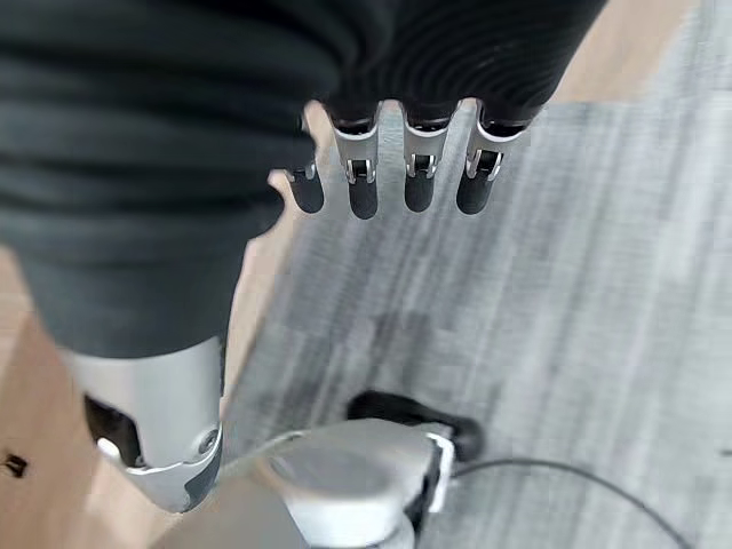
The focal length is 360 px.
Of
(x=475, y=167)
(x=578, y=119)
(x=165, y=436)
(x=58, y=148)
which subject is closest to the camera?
(x=58, y=148)

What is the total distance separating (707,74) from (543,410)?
50.0 cm

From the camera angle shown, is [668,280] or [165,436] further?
[668,280]

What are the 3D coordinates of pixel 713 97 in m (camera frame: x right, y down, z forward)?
(0.485, -0.253, 0.467)

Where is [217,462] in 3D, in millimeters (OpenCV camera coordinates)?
(-31, 41, 86)

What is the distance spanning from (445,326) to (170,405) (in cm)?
46.9

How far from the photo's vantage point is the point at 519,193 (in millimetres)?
506

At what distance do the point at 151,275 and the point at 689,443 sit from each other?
589mm

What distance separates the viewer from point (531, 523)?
0.438 metres

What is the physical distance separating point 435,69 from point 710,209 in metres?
0.577

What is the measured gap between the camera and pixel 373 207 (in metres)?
0.184

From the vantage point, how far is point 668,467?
415 millimetres

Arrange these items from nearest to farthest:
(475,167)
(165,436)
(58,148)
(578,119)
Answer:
(58,148) → (165,436) → (475,167) → (578,119)

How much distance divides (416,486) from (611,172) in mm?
493

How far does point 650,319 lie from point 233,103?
55.9 cm

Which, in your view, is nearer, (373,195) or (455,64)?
(455,64)

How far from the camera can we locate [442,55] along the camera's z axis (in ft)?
0.239

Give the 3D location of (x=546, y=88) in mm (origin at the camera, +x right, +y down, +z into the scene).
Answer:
(50, -50, 91)

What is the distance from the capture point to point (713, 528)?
1.289ft

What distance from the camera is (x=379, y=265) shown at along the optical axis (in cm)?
53.7

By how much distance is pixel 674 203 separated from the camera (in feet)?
1.508

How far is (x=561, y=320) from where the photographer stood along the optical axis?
0.468 meters
